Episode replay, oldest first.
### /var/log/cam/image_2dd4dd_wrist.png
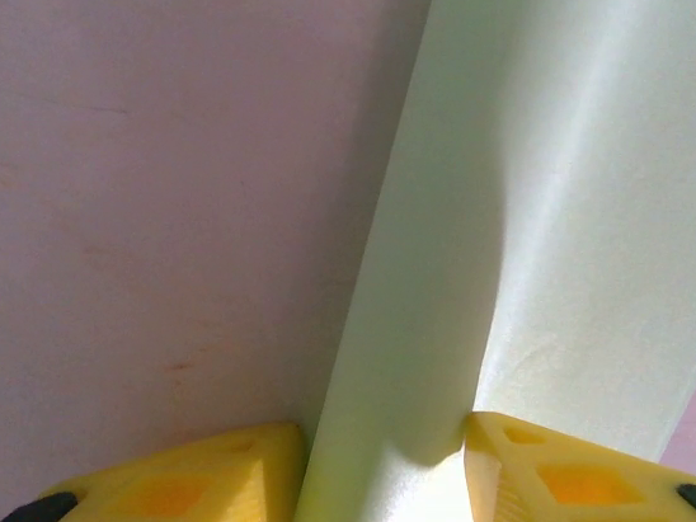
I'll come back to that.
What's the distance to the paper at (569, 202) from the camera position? About 83mm
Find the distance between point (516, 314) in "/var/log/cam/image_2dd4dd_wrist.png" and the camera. About 88mm
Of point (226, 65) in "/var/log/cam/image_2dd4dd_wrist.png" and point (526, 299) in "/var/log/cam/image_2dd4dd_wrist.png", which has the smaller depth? Point (226, 65) in "/var/log/cam/image_2dd4dd_wrist.png"
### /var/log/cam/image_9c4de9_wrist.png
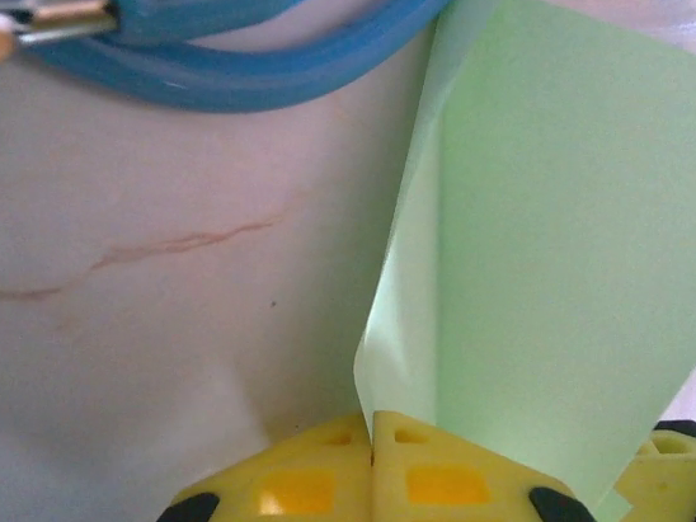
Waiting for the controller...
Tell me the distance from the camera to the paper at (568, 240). About 104mm
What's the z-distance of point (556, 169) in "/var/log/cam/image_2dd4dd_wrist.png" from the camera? About 81mm
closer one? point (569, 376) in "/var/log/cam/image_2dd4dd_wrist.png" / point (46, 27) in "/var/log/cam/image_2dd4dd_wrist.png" Point (46, 27) in "/var/log/cam/image_2dd4dd_wrist.png"
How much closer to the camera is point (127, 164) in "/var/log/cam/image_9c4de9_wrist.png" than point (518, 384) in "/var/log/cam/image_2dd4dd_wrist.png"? 30mm
